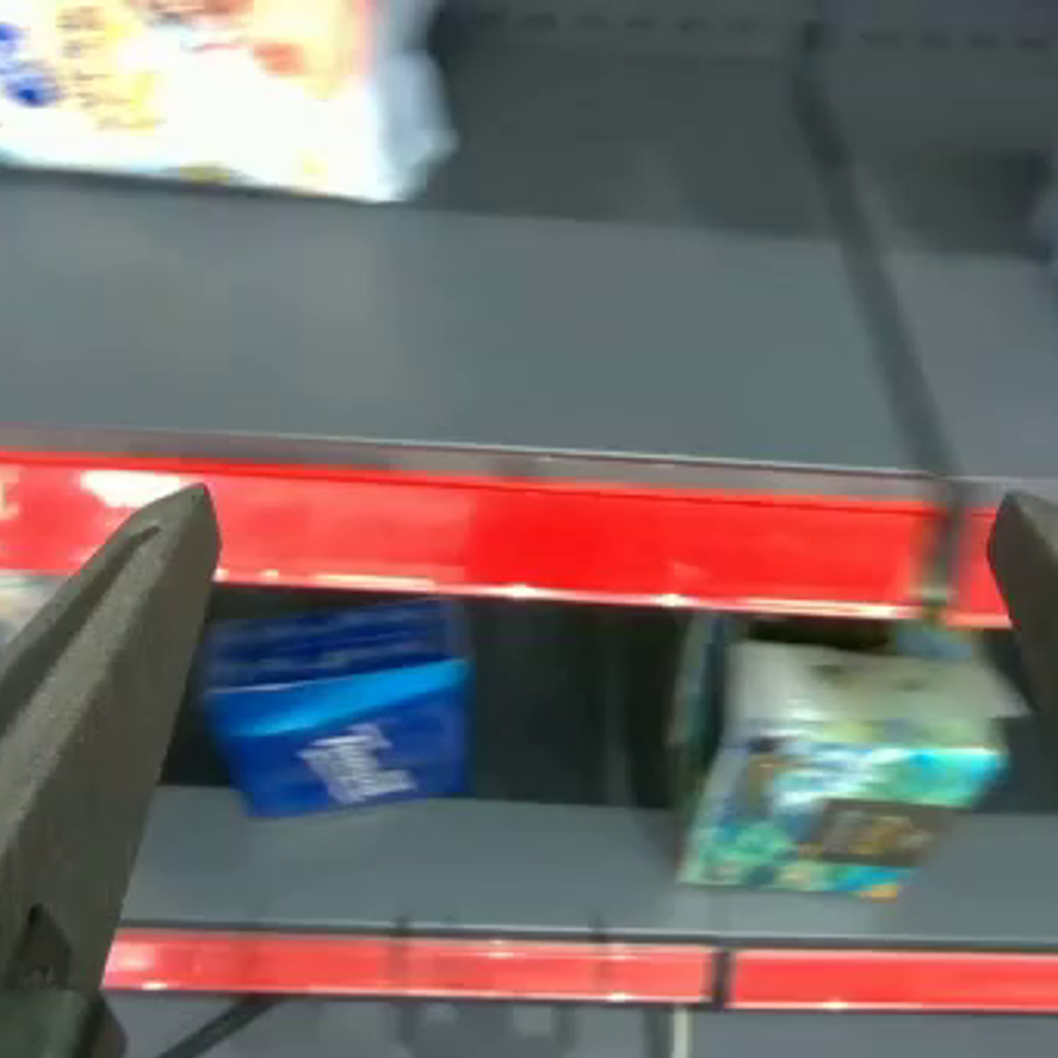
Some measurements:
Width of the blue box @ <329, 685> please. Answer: 14.6cm
